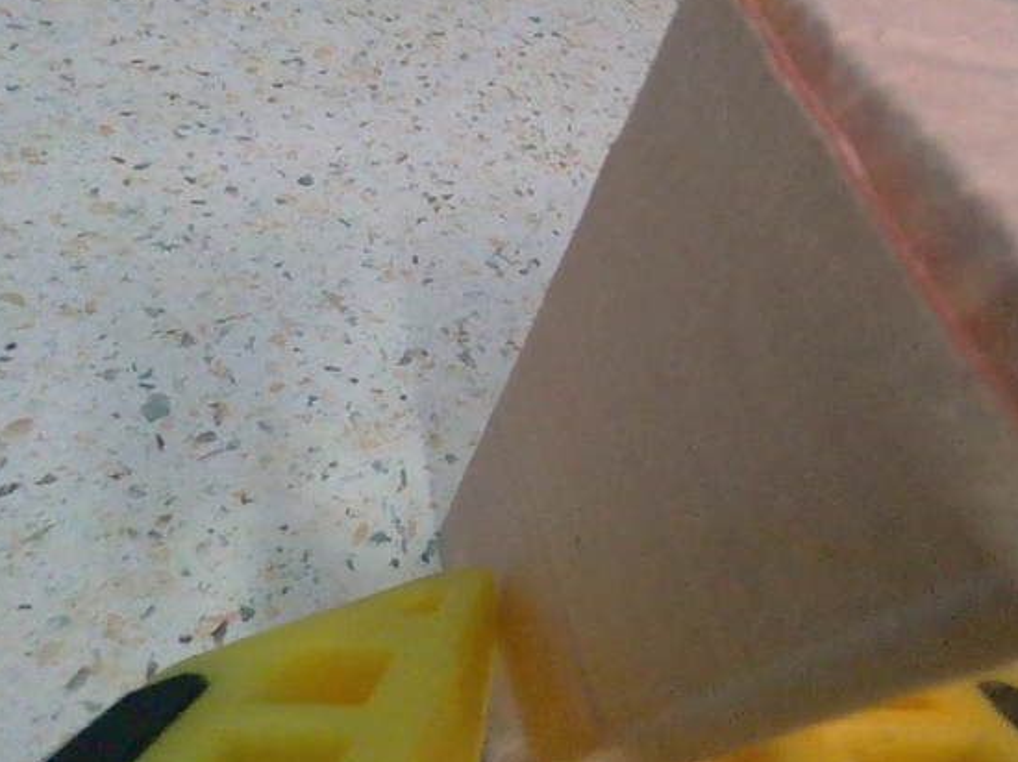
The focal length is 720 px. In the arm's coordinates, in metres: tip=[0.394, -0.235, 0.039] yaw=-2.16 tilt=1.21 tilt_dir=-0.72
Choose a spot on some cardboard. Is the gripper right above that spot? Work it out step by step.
Cardboard: at (769, 500)
Going straight down, the gripper lands at: (590, 605)
Gap right in the picture ≈ -0.003 m
Gap up in the picture ≈ -0.009 m (measured parallel to the ground, though from here the point appears above the landing spot)
Picture right, in the arm's axes = (cos(yaw), sin(yaw)) = (cos(-2.16), sin(-2.16)) = (-0.556, -0.831)
Picture up, in the arm's axes = (-sin(yaw), cos(yaw)) = (0.831, -0.556)
Move = gap right × picture right + gap up × picture up = -0.003 × (-0.556, -0.831) + (-0.009) × (0.831, -0.556) = (-0.006, 0.007) m
Target = tip + move = (0.394, -0.235) + (-0.006, 0.007) = (0.388, -0.228) m
Length of the move = √((-0.006)² + 0.007²) = 0.009 m
Lined up (within 0.02 m)? 0.009 < 0.02, so yes
